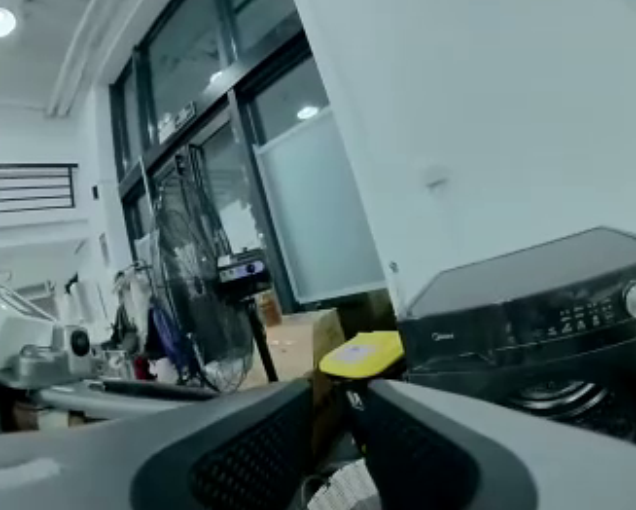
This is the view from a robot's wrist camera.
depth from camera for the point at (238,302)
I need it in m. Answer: around 1.00 m
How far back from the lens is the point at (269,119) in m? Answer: around 2.17 m
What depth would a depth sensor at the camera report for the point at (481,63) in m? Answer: around 0.98 m
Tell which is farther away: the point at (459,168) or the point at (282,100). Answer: the point at (282,100)
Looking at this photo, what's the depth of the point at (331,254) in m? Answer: around 1.97 m
